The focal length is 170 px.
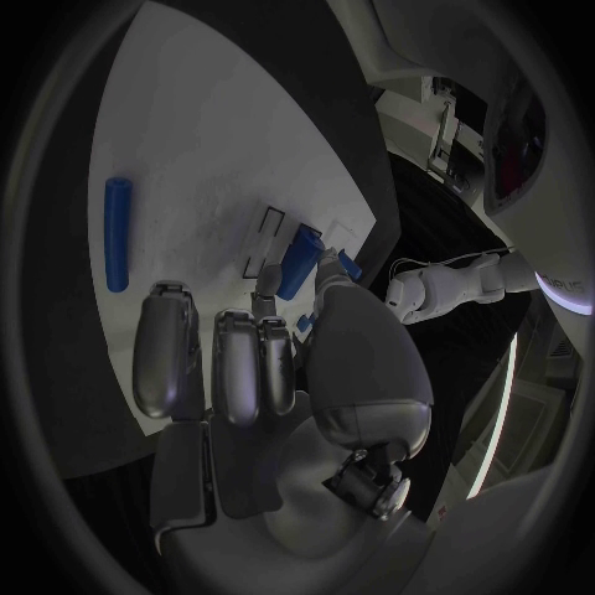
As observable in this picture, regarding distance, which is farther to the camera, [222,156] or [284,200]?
[284,200]

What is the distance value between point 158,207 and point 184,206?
1.6 cm

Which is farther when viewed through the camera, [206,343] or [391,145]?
[391,145]

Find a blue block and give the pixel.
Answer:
(298, 260)

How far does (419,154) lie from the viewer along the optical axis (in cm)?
91.4

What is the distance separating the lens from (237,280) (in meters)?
0.153

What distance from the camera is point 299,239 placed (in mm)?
149

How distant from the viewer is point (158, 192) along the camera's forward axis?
6.9 centimetres

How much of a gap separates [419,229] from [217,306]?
1.423 meters

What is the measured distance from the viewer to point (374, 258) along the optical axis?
47.7 centimetres

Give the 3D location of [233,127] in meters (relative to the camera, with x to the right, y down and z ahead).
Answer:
(-0.036, -0.083, 0.078)

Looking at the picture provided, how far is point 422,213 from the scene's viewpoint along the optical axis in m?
1.004

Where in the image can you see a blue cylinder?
(118, 234)

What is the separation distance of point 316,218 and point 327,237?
0.038 meters

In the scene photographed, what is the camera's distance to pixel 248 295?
175mm

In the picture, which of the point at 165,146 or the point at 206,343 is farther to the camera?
the point at 206,343

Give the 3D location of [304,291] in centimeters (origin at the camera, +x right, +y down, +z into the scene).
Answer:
(1.7, -0.6, 25.8)

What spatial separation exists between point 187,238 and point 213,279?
0.040m

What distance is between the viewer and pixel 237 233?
0.125 meters
